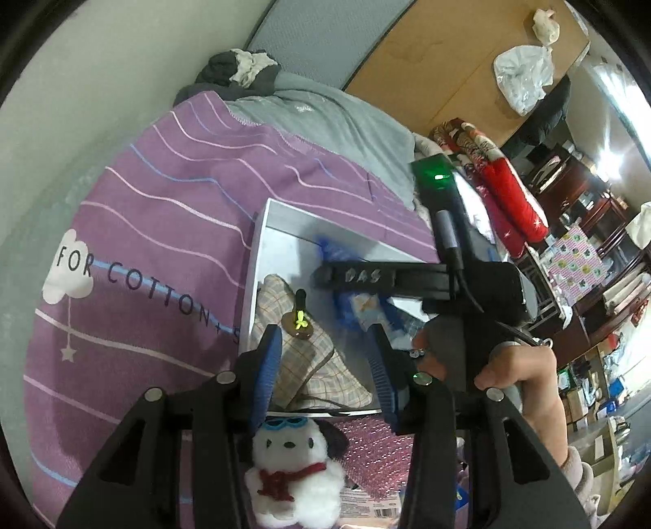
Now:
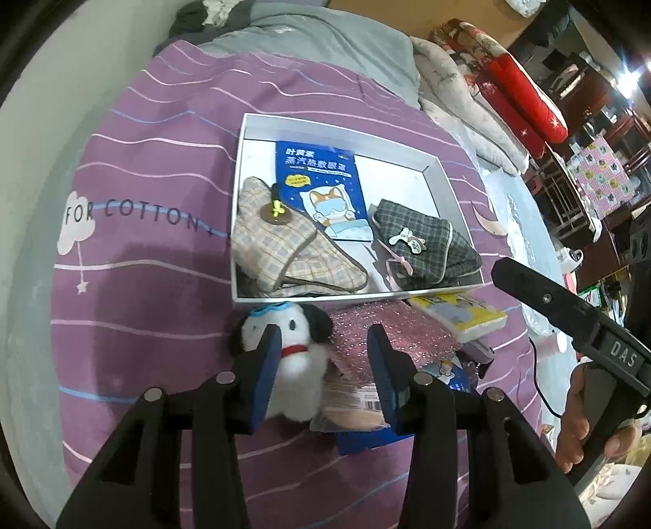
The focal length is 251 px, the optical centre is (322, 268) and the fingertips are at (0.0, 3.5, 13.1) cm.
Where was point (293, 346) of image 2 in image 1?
[313, 464]
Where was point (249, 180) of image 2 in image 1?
[271, 279]
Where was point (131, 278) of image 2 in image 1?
[130, 366]
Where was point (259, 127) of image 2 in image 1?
[281, 217]
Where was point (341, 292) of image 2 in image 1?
[351, 410]
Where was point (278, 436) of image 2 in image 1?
out of view
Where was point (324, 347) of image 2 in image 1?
[340, 464]
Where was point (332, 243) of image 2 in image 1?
[345, 363]
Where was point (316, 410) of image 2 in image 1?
[334, 521]
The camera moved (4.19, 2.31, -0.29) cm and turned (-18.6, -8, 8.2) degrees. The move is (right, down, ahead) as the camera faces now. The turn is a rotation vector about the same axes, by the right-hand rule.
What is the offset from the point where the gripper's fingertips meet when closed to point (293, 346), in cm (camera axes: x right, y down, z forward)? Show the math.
Match in image 1: (313, 464)
Lens distortion: large, but it mostly cancels out here
Corrected for the turn = (313, 464) rotated by (18.6, 8, -8.2) degrees = (365, 355)
Disparity in x = 365 - 293 = 72 px
Pixels from centre = 365 - 322 = 43 px
Depth = (focal length × move right - pixels from centre × move ahead) / disparity = (251 × 4.19 - 43 × (-0.29)) / 72 = (1051.69 - (-12.47)) / 72 = 1064.16 / 72 = 14.8 cm
Right of the camera = (x - centre x) × depth / focal length = (293 - 322) × 14.8 / 251 = -1.7 cm
Down from the camera = (y - centre y) × depth / focal length = (346 - 268) × 14.8 / 251 = 4.6 cm
From the fingertips = (right, down, depth) - fingertips = (-1.7, 4.6, 14.8) - (0.0, 3.5, 13.1) = (-1.7, 1.1, 1.7) cm
Between the fingers? maybe
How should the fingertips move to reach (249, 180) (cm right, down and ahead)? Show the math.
Match in image 1: (271, 279)
Lens distortion: too large to triangulate
Depth by eye ≈ 18.9 cm
Right of the camera ≈ -5.9 cm
Down from the camera ≈ -7.1 cm
From the fingertips = (right, down, depth) - fingertips = (-5.9, -7.1, 18.9) - (0.0, 3.5, 13.1) = (-5.9, -10.6, 5.8) cm
Between the fingers? no
